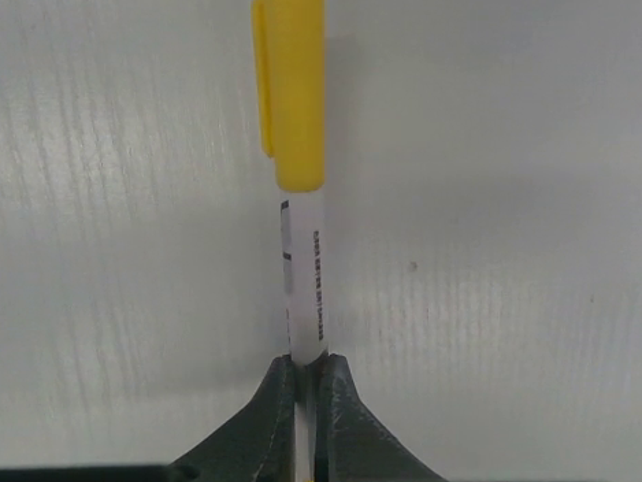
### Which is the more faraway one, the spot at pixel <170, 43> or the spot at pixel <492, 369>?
spot at pixel <492, 369>

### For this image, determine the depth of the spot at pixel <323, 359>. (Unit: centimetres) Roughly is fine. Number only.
14

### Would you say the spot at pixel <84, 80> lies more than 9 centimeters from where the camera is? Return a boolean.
true

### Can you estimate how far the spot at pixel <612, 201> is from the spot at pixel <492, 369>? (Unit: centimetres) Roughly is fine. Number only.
6

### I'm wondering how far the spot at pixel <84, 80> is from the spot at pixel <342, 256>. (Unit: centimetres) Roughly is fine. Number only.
8

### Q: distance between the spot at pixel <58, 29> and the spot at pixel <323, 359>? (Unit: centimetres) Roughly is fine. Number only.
10

